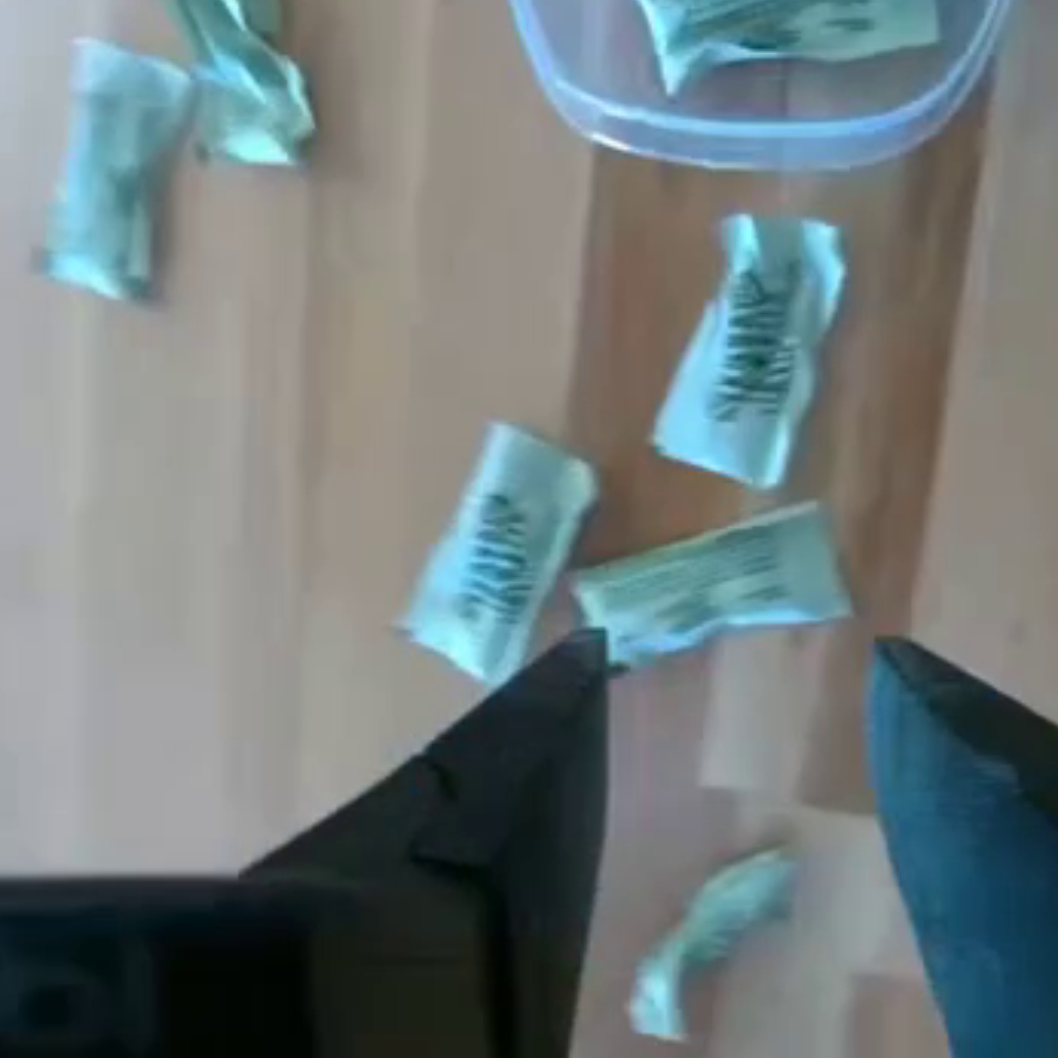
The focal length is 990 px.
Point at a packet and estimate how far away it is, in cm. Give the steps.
Location: (717, 579)
Edge pixels: (583, 616), (836, 557)
Span in the image = √((836 − 583)² + (616 − 557)²) = 260 px
Actual span ≈ 6.2 cm
Depth = focal length × actual span / span in the image = 990 × 6.2 / 260 = 23.6 cm
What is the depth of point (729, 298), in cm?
22.5
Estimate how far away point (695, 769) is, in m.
0.244
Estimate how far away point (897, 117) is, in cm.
21.9
